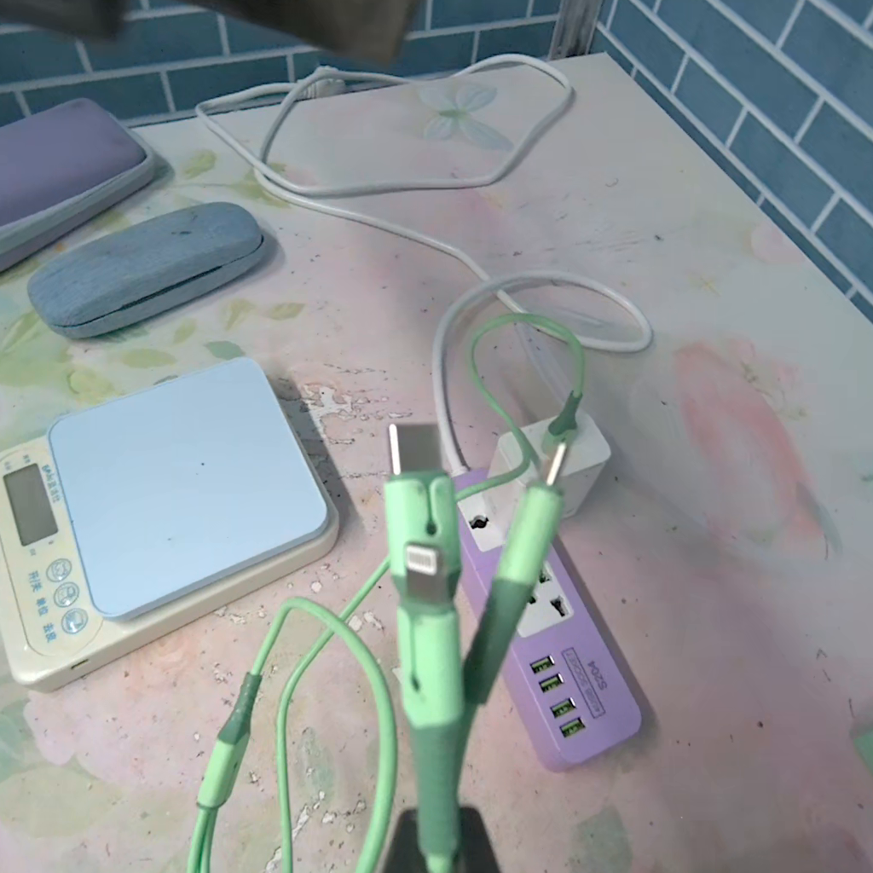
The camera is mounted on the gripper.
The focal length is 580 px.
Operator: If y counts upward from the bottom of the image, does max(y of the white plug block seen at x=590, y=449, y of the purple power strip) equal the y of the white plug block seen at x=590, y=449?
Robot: yes
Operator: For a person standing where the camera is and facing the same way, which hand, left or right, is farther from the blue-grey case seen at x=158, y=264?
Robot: right
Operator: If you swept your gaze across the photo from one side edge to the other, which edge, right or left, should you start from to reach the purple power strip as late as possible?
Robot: left
